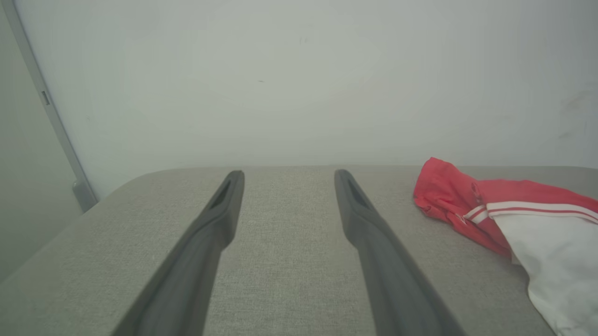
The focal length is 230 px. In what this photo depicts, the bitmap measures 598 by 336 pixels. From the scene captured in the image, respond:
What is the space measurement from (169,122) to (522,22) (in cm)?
92.7

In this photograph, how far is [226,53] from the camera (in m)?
0.554

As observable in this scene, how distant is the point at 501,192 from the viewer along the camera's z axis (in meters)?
0.260

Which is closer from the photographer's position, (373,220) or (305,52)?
(373,220)

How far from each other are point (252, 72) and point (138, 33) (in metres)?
0.291

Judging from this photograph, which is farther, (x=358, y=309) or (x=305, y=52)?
(x=305, y=52)

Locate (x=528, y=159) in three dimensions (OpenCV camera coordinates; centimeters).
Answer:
(69.0, -0.7, 64.1)

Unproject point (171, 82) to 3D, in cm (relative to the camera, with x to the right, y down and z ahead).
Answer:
(-32.7, -20.9, 58.8)

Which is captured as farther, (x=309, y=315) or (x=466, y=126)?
(x=466, y=126)

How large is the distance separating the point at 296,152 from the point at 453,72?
17.77 inches

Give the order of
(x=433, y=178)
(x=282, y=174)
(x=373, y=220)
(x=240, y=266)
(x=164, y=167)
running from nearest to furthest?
1. (x=373, y=220)
2. (x=240, y=266)
3. (x=433, y=178)
4. (x=282, y=174)
5. (x=164, y=167)

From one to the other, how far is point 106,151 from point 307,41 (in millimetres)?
677

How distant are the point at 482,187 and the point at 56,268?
54.8 centimetres

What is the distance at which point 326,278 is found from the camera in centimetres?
24.2

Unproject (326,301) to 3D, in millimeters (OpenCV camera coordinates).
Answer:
(29, 137, 222)

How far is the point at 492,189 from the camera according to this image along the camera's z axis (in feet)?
0.885

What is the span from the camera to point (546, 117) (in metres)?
0.586

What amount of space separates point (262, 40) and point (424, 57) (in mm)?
392

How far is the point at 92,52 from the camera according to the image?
0.558m

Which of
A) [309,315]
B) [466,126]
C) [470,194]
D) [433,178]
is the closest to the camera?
[309,315]

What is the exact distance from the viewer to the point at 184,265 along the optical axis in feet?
0.207

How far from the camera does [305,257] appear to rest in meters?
0.267

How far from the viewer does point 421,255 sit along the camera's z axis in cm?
26.3
